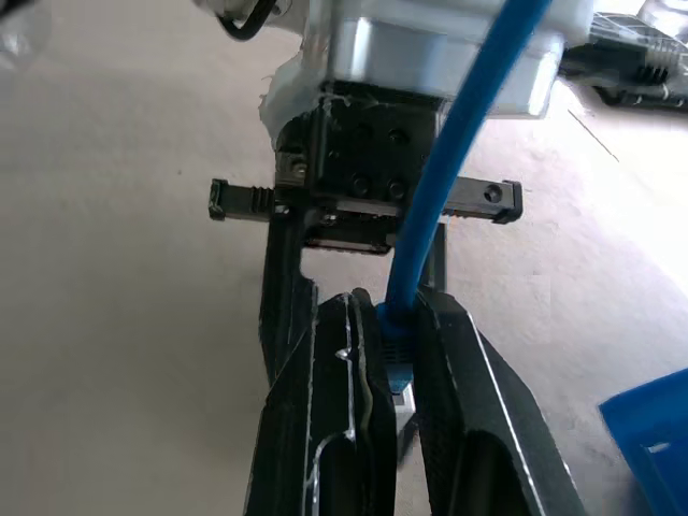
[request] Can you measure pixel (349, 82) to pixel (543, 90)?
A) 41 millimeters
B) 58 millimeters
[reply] A
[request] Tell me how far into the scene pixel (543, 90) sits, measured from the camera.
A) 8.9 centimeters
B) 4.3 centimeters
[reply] A
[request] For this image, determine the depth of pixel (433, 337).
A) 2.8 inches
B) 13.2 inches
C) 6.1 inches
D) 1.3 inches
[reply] A
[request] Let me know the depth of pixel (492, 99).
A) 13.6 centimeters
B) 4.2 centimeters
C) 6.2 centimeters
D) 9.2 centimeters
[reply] C
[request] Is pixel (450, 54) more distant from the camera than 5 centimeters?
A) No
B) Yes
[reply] B
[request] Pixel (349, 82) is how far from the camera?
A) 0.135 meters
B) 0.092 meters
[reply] B
